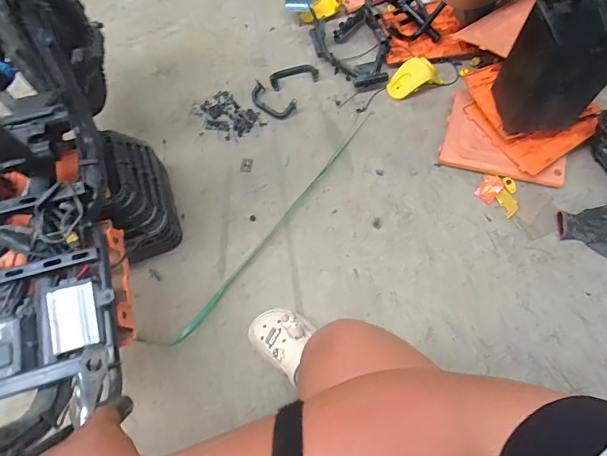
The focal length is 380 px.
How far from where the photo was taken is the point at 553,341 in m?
0.794

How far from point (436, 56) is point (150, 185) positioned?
0.933 m

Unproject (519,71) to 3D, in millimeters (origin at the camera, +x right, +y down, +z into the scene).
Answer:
(545, -393, 904)

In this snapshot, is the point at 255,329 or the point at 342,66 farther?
the point at 342,66

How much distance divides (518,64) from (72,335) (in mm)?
1102

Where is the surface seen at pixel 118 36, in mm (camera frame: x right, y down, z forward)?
(-620, -646, 1325)

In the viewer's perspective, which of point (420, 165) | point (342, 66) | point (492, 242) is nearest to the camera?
point (492, 242)

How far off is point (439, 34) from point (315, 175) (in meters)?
0.664

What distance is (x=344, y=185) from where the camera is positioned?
0.997m

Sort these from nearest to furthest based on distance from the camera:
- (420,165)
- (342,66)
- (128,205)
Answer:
(128,205)
(420,165)
(342,66)

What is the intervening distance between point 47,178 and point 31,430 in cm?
44.7

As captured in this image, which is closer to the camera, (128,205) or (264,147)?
(128,205)

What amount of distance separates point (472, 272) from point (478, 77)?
60.3cm

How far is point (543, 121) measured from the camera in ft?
3.132

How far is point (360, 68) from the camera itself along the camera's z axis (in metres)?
1.137

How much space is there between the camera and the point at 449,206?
37.87 inches

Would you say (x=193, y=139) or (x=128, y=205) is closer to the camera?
(x=128, y=205)

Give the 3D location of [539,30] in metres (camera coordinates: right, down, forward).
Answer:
(0.534, -0.446, 0.808)

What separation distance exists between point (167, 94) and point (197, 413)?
90.9cm

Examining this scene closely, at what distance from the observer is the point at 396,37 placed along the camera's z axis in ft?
3.895

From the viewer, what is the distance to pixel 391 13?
48.51 inches

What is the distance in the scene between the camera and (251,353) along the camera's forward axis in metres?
0.838

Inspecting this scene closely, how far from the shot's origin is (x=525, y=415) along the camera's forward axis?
0.693 feet
